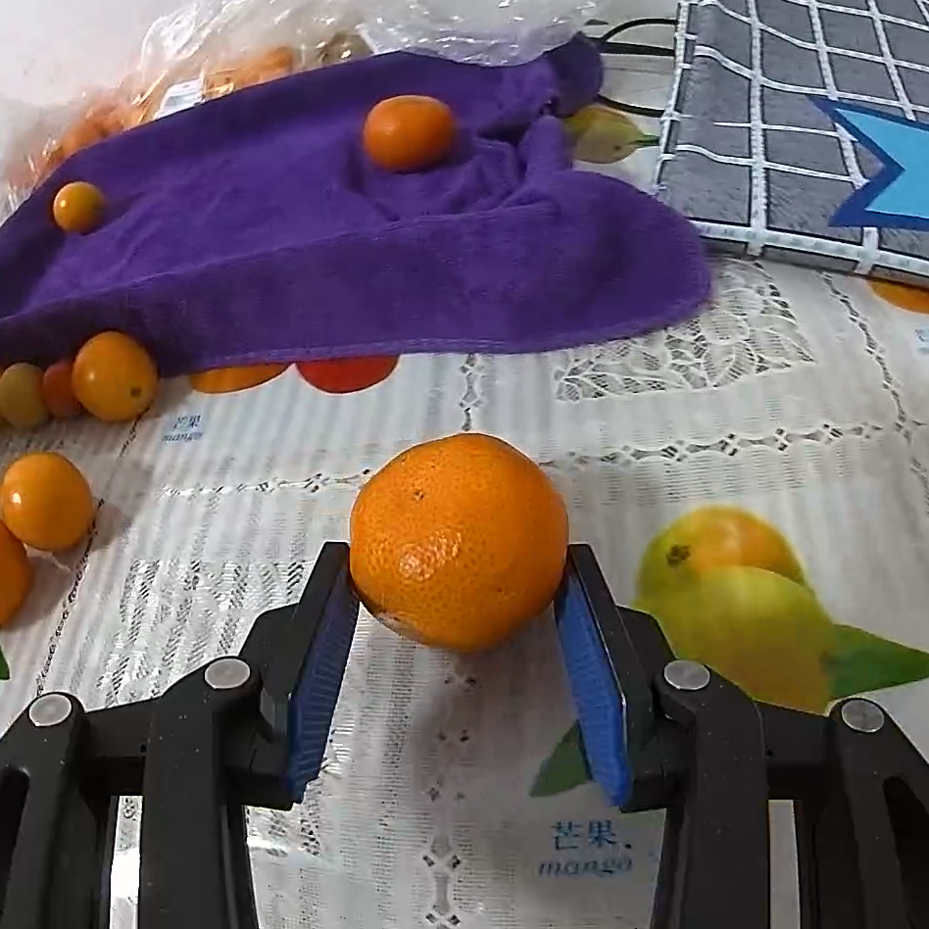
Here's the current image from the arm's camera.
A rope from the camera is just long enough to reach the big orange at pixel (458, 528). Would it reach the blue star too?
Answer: no
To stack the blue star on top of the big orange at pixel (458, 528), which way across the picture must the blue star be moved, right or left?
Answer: left
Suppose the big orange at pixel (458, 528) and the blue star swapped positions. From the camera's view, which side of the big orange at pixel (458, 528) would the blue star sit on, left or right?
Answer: left
